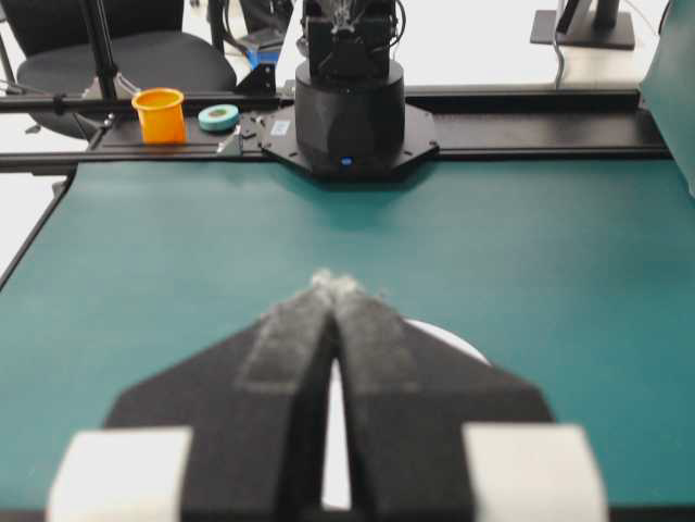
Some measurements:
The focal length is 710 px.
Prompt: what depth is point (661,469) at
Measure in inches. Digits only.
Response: 17.9

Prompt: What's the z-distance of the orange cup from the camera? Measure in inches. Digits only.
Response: 31.6

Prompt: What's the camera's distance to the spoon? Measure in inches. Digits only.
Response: Can't see any spoon.

